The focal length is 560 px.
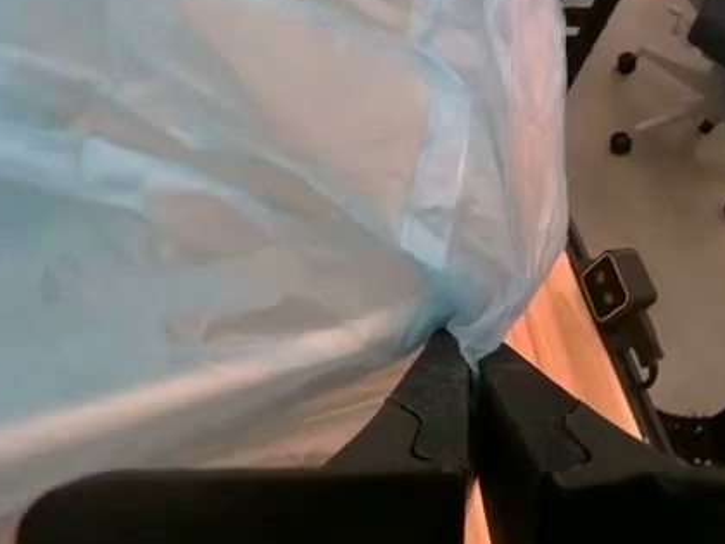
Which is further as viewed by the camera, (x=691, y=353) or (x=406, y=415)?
(x=691, y=353)

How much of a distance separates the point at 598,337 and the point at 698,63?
1.703 meters

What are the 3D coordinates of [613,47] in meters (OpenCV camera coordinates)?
(0.871, -0.779, 1.842)

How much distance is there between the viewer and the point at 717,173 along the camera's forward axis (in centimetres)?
162.1

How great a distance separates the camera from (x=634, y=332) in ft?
1.315

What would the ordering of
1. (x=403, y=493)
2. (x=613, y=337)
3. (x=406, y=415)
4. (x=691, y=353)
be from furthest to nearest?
1. (x=691, y=353)
2. (x=613, y=337)
3. (x=406, y=415)
4. (x=403, y=493)

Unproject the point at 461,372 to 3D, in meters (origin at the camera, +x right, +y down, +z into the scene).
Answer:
(0.015, 0.015, 0.084)

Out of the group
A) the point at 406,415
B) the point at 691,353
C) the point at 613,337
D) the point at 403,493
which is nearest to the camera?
the point at 403,493

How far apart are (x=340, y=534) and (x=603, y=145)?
5.871ft

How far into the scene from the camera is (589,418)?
6.8 cm

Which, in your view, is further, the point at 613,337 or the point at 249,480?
the point at 613,337

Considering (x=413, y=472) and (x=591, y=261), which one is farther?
(x=591, y=261)

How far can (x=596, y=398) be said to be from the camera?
40.6 cm

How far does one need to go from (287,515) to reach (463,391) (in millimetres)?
46

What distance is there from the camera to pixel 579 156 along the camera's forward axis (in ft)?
5.218

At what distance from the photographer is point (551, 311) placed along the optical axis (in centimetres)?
43.6

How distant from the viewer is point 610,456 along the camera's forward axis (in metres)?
0.058

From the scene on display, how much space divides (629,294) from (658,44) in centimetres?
184.9

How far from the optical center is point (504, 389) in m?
0.077

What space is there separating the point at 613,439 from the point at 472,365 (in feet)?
0.096

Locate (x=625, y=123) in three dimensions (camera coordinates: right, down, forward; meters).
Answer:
(0.828, -0.467, 1.675)

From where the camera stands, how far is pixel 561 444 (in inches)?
2.43

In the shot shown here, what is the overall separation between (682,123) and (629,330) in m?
1.636
